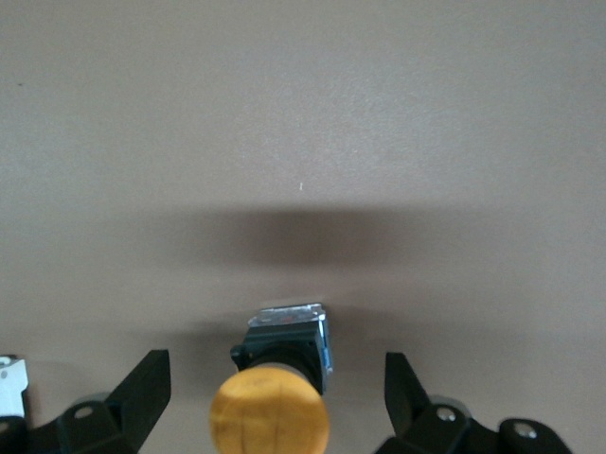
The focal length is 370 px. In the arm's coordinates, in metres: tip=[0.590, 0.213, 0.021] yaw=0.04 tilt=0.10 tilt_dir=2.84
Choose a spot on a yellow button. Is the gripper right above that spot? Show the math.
Yellow button: pixel (271, 416)
Where the gripper would land: (281, 361)
Offset right in the picture ~ 0.005 m, ignoring height (the point only appears left of the landing spot because of the viewpoint)
Offset up in the picture ~ 0.005 m, ignoring height (the point only appears below the landing spot because of the viewpoint)
Picture right, in the arm's axes = (cos(yaw), sin(yaw)) = (cos(0.04), sin(0.04)) = (0.999, 0.040)
Picture up, in the arm's axes = (-sin(yaw), cos(yaw)) = (-0.040, 0.999)
Move = offset right * picture right + offset up * picture up = 0.005 * (0.999, 0.040) + 0.005 * (-0.040, 0.999) = (0.005, 0.005) m
New position = tip + move = (0.590, 0.213) + (0.005, 0.005) = (0.595, 0.218) m
Distance to move = sqrt(0.005**2 + 0.005**2) = 0.007 m
Lined up (within 0.02 m)? 0.007 < 0.02, so yes
